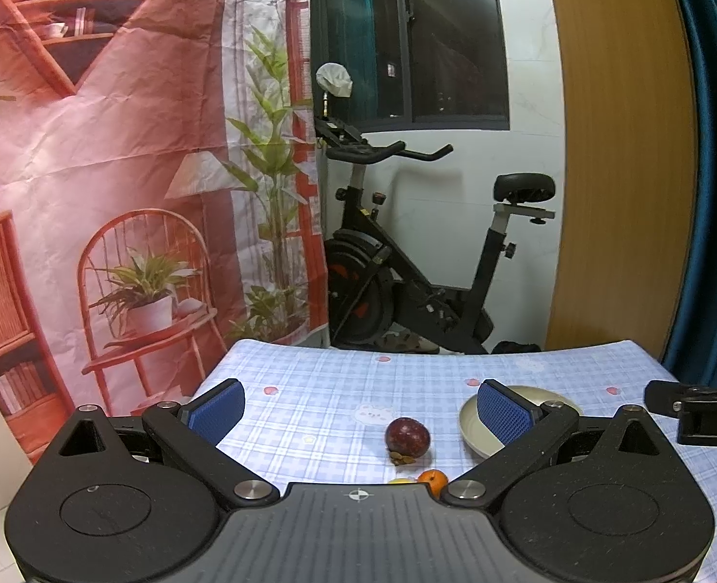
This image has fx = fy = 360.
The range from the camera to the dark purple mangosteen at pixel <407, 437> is 41.8cm.
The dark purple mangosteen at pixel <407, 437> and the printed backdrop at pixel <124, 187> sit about 84.2cm from each other.
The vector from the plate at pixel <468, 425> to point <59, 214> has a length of 93.4cm.
